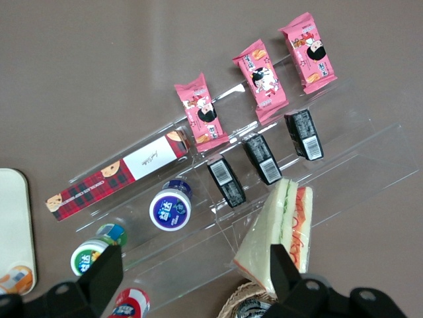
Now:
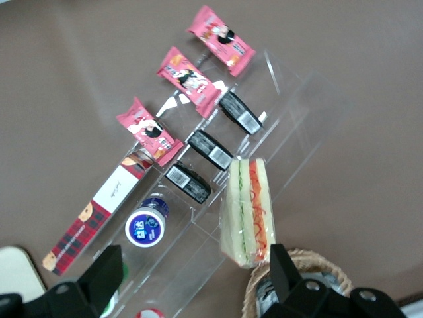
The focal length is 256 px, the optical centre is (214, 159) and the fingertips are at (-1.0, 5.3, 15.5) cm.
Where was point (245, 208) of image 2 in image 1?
[285, 233]
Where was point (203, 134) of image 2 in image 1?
[263, 140]
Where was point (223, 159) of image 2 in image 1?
[272, 173]
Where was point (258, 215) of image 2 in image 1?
[295, 245]
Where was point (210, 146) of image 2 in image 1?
[265, 155]
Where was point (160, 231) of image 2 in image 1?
[185, 220]
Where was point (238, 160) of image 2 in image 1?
[288, 181]
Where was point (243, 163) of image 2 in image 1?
[292, 185]
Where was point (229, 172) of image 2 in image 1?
[274, 188]
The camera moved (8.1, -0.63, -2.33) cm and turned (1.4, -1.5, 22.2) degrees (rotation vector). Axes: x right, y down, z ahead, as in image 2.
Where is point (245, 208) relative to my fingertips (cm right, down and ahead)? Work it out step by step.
Same point in image 1: (285, 233)
Lens distortion: small
Without the rotation = (285, 233) rotated by (-1.4, 1.5, -22.2) degrees = (317, 206)
Shift in x = 317 - 245 = 72 px
Pixels from centre = 317 - 214 = 103 px
Depth = (focal length * move right - pixels from centre * move ahead) / shift = (256 * 8.1 - 103 * (-2.33)) / 72 = (2073.6 - (-239.99)) / 72 = 2313.59 / 72 = 32.1 cm
Right of the camera = (x - centre x) * depth / focal length = (245 - 214) * 32.1 / 256 = 3.9 cm
Down from the camera = (y - centre y) * depth / focal length = (208 - 159) * 32.1 / 256 = 6.1 cm
From the fingertips = (right, down, depth) - fingertips = (3.9, 6.1, 32.1) - (-1.0, 5.3, 15.5) = (4.9, 0.8, 16.6) cm
Between the fingers? no
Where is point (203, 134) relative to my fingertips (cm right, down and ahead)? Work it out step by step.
Same point in image 1: (263, 140)
Lens distortion: small
Without the rotation = (263, 140) rotated by (-1.4, 1.5, -22.2) degrees = (260, 128)
Shift in x = 260 - 203 = 57 px
Pixels from centre = 260 - 214 = 46 px
Depth = (focal length * move right - pixels from centre * move ahead) / shift = (256 * 8.1 - 46 * (-2.33)) / 57 = (2073.6 - (-107.18)) / 57 = 2180.78 / 57 = 38.3 cm
Right of the camera = (x - centre x) * depth / focal length = (203 - 214) * 38.3 / 256 = -1.6 cm
Down from the camera = (y - centre y) * depth / focal length = (134 - 159) * 38.3 / 256 = -3.7 cm
From the fingertips = (right, down, depth) - fingertips = (-1.6, -3.7, 38.3) - (-1.0, 5.3, 15.5) = (-0.6, -9.0, 22.8) cm
Between the fingers? no
